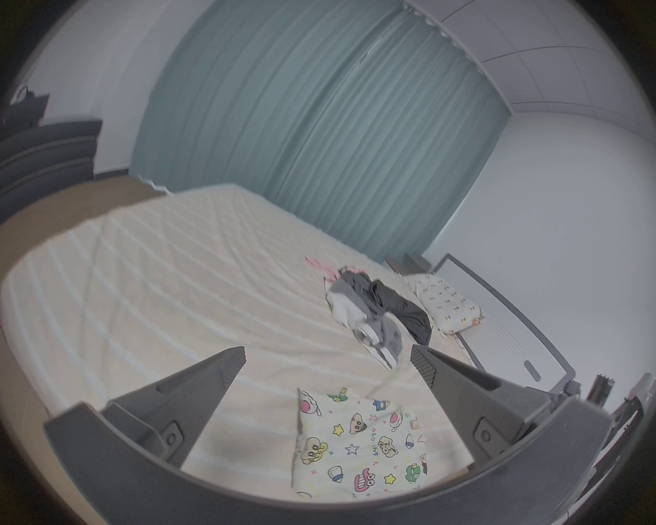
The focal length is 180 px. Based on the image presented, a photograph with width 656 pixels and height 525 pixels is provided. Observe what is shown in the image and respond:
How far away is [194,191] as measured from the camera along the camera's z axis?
75.4 centimetres

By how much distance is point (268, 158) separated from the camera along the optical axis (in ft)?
4.383

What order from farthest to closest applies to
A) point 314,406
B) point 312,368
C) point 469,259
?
point 469,259, point 312,368, point 314,406

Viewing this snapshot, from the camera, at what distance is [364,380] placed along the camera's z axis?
0.415 meters

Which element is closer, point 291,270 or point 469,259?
point 291,270

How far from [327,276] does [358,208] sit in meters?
1.040

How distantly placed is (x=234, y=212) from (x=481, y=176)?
236.3cm

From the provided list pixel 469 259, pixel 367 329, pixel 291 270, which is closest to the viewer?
pixel 367 329

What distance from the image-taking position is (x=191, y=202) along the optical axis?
0.657 m

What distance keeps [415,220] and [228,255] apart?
5.850 feet

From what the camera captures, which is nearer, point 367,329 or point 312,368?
point 312,368

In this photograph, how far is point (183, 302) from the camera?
31.9 cm

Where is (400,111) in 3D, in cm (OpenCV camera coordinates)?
(64.7, -132.1, 118.4)

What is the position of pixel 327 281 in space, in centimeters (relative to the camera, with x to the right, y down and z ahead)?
(0.3, 8.0, 76.0)

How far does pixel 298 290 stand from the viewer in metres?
0.601

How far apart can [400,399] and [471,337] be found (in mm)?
1027

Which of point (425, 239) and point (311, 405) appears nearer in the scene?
point (311, 405)

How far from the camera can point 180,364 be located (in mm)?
220

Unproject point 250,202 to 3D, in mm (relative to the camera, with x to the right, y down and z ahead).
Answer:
(-487, -386, 1048)

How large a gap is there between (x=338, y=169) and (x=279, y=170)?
507 mm

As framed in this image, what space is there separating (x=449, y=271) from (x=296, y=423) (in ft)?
5.652

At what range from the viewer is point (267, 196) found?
1.484 meters

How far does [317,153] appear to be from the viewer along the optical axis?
4.409 ft
